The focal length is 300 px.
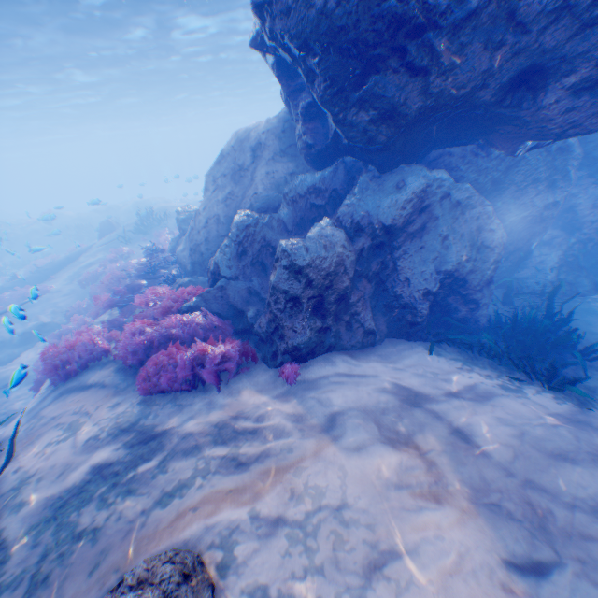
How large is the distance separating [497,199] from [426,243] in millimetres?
3134

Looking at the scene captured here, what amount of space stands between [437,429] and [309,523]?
2.10 meters

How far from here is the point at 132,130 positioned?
5544 cm

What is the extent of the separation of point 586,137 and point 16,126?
53.5 meters

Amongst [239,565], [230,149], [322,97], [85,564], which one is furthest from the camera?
[230,149]

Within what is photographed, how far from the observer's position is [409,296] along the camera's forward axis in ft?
22.2

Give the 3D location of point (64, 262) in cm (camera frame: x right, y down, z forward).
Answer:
(-1572, -248, 2008)

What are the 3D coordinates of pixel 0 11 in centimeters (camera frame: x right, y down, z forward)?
(-1321, -1272, 1323)

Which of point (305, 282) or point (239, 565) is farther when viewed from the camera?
point (305, 282)

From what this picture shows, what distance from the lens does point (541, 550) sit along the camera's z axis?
2.72m

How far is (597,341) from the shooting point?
6.66 m

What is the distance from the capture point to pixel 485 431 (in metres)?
4.00

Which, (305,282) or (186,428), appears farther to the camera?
(305,282)

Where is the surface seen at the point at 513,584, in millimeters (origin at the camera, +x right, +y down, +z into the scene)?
(1808, 2407, 2521)

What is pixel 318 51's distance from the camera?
5.11 meters

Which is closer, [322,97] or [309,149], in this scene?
[322,97]

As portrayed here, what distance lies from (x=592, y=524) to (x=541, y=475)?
534mm

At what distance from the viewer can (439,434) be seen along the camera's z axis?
3949 millimetres

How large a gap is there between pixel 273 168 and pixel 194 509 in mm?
7940

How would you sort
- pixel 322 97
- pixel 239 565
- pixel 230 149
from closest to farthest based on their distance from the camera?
pixel 239 565 < pixel 322 97 < pixel 230 149

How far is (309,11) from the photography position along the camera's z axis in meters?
4.60

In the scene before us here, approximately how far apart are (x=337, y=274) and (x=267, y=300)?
4.94 ft

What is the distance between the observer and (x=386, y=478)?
337cm
